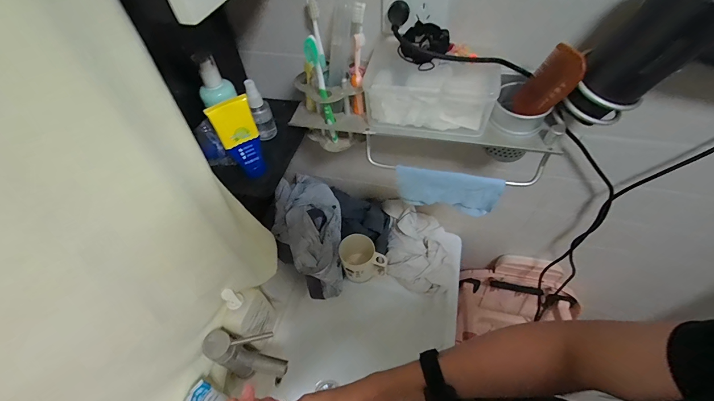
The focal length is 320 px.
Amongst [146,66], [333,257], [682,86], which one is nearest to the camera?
[146,66]

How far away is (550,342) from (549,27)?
16.19 inches

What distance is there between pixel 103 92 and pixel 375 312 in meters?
0.677

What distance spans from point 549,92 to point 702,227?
1.461 ft

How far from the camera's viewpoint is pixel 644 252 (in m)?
0.677

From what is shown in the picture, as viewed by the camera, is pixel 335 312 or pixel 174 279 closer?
pixel 174 279

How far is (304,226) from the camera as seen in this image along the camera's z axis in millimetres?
701

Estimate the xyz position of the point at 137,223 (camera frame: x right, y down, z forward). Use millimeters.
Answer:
(-236, 25, 336)

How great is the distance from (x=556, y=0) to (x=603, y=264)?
2.003 ft

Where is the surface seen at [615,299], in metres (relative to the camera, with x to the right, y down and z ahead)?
(0.638, 0.244, 0.796)

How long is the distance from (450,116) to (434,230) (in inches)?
14.23

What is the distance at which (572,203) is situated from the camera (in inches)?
24.81

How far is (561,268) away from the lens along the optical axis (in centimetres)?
77.8

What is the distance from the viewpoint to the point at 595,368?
1.012 ft

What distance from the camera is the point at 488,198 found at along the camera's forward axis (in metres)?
0.503

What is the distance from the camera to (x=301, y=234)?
2.277 feet

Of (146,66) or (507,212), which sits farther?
(507,212)

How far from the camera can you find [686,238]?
0.616 m

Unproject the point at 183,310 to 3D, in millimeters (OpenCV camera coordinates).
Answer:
(-250, 158, 452)

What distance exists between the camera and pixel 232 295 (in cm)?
53.7

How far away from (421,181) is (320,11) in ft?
0.968

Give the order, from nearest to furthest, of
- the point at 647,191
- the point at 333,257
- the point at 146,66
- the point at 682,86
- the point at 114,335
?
the point at 146,66 → the point at 114,335 → the point at 682,86 → the point at 647,191 → the point at 333,257

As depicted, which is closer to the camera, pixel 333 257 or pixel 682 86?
pixel 682 86
